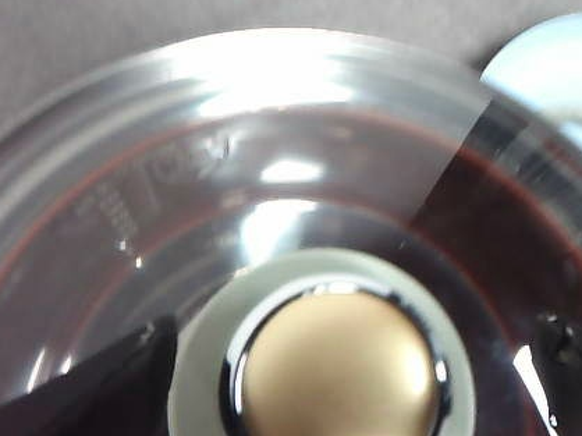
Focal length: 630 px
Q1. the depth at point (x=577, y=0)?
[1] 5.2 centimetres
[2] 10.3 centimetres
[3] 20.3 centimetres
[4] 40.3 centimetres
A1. [4] 40.3 centimetres

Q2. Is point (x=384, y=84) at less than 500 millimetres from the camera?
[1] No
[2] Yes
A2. [2] Yes

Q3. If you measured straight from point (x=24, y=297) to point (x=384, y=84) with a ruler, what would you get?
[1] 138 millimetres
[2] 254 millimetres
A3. [1] 138 millimetres

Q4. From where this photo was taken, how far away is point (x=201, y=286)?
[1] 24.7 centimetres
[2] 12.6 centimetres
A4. [1] 24.7 centimetres

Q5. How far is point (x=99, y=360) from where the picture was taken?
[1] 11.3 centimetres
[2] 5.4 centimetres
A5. [1] 11.3 centimetres

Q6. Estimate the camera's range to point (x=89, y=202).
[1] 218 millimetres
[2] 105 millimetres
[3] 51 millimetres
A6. [1] 218 millimetres

